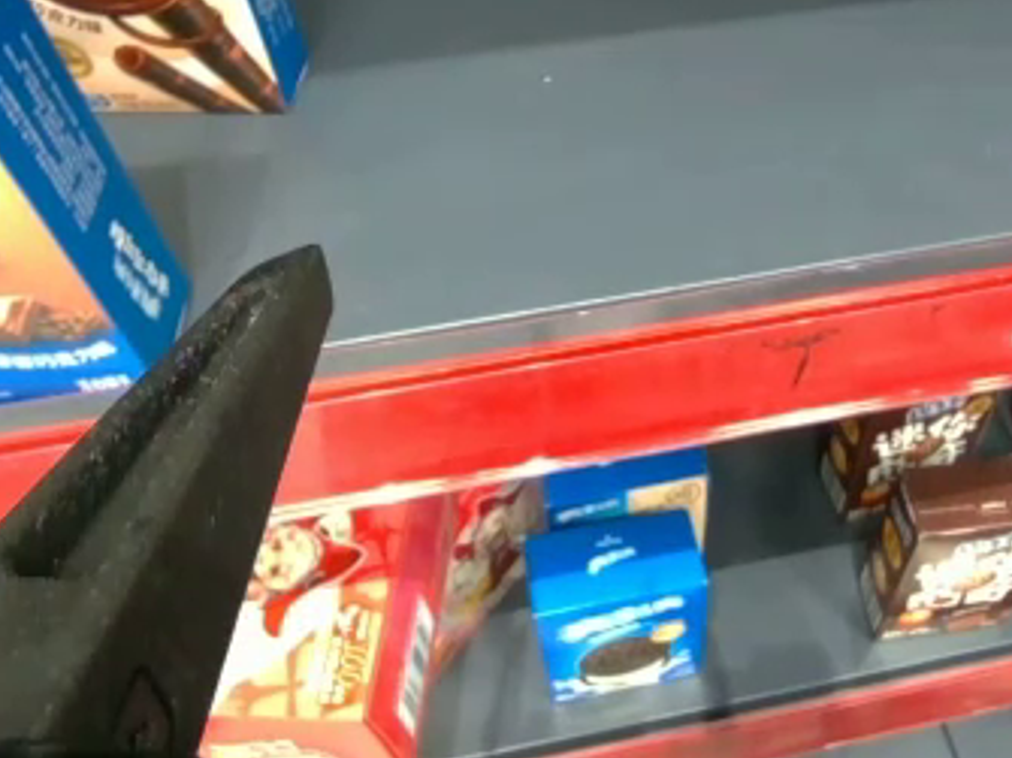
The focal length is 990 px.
Operator: Before the grasp: does the blue biscuit box at (617, 578) fit within a 50 millimetres grip aperture?
Robot: Nope
Operator: depth from camera for the blue biscuit box at (617, 578)
Measure in millimeters. Roughly is fine. Don't use digits.
Robot: Five hundred forty-two millimetres
